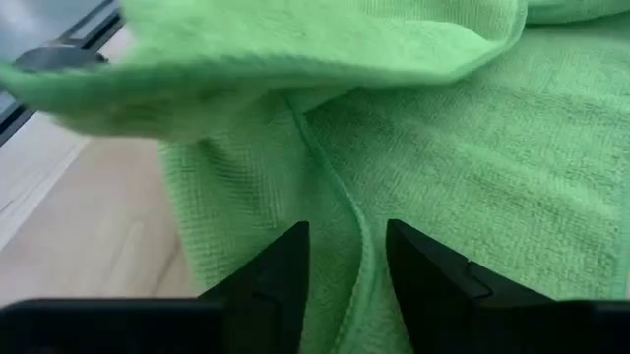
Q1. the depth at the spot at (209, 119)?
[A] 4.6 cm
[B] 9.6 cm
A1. B

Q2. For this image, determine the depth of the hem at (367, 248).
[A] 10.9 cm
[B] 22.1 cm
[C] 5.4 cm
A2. A

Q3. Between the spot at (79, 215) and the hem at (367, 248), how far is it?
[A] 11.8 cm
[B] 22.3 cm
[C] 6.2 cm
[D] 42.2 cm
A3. A

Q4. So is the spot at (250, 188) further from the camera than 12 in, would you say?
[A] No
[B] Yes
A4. A

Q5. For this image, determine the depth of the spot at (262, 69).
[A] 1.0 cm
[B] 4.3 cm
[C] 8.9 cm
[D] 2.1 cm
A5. C

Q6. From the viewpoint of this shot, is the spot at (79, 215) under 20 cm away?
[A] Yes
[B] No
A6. A

